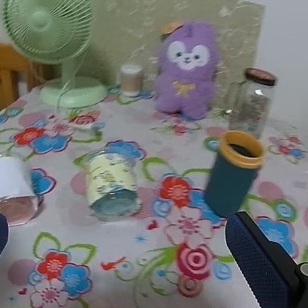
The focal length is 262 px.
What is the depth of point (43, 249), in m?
0.285
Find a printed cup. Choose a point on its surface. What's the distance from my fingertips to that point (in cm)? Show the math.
Where the fingertips would meet: at (119, 211), depth ≈ 12.9 cm
Printed cup: at (112, 189), depth ≈ 29.7 cm
Forward = object depth - fingertip depth = 29.7 - 12.9 = 16.8 cm
Right of the fingertips ≈ -0.6 cm
Down from the fingertips ≈ 2.1 cm
Total distance = √(forward² + right² + down²) = √(16.8² + (-0.6)² + 2.1²) = 16.9 cm
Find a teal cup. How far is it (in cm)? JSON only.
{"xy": [233, 174], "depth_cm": 29.5}
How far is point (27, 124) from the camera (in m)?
0.528
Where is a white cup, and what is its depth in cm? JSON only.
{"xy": [11, 191], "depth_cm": 28.6}
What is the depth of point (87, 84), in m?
0.675
